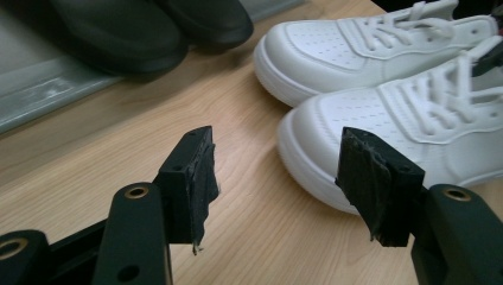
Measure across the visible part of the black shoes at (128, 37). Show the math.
Actual span ≈ 17.6 cm
Edges: (48, 37), (249, 37)
Span in pixels = 249 − 48 = 201 px
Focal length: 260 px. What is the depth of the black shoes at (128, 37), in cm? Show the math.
Distance = focal length × actual span / span in pixels = 260 × 17.6 / 201 = 22.8 cm
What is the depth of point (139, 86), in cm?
23.3
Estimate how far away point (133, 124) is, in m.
0.211
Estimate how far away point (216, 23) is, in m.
0.255
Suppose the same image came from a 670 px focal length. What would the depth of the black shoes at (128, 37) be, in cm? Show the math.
Distance = focal length × actual span / span in pixels = 670 × 17.6 / 201 = 58.7 cm
